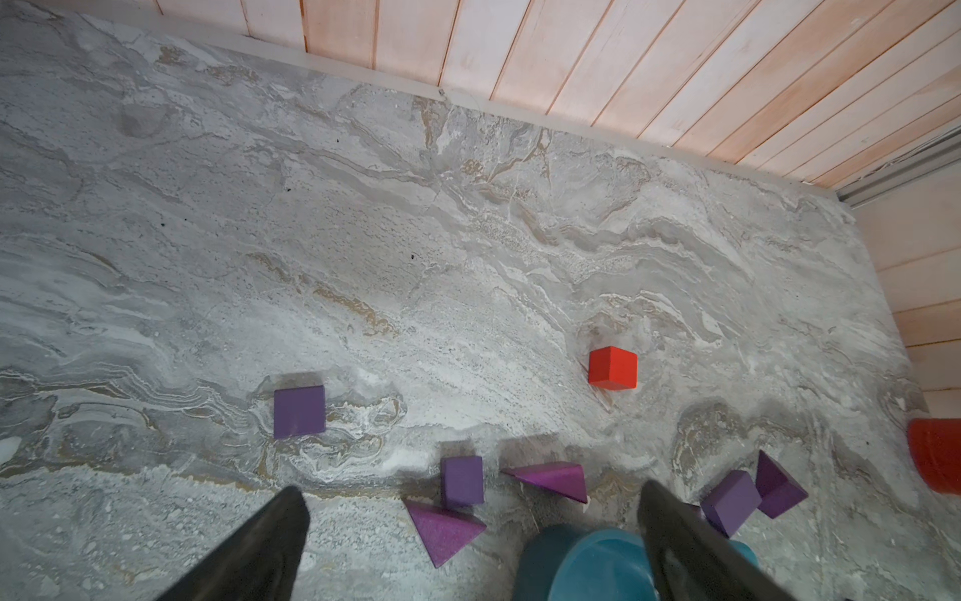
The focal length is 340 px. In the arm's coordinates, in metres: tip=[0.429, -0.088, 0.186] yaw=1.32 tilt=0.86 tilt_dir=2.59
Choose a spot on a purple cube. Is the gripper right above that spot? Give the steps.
Purple cube: pixel (298, 405)
Spot straight below the gripper: (399, 460)
Gap right in the image ≈ -0.070 m
Gap up in the image ≈ 0.034 m
Image right, in the arm's axes = (cos(yaw), sin(yaw)) = (cos(1.32), sin(1.32)) = (0.248, 0.969)
Image up, in the arm's axes = (-sin(yaw), cos(yaw)) = (-0.969, 0.248)
Move = gap right × image right + gap up × image up = -0.070 × (0.248, 0.969) + 0.034 × (-0.969, 0.248) = (-0.050, -0.059) m
New position = tip + move = (0.429, -0.088) + (-0.050, -0.059) = (0.379, -0.147) m
Length of the move = √((-0.050)² + (-0.059)²) = 0.077 m
Lined up (within 0.02 m)? 0.077 ≥ 0.02, so no
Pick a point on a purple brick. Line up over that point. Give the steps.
Purple brick: pixel (732, 502)
Spot straight below the gripper: (399, 460)
Gap right in the image ≈ 0.308 m
Gap up in the image ≈ -0.040 m
Image right, in the arm's axes = (cos(yaw), sin(yaw)) = (cos(1.32), sin(1.32)) = (0.248, 0.969)
Image up, in the arm's axes = (-sin(yaw), cos(yaw)) = (-0.969, 0.248)
Move = gap right × image right + gap up × image up = 0.308 × (0.248, 0.969) + (-0.040) × (-0.969, 0.248) = (0.115, 0.289) m
New position = tip + move = (0.429, -0.088) + (0.115, 0.289) = (0.544, 0.201) m
Length of the move = √(0.115² + 0.289²) = 0.311 m
Lined up before the move (within 0.02 m)? 0.311 ≥ 0.02, so no
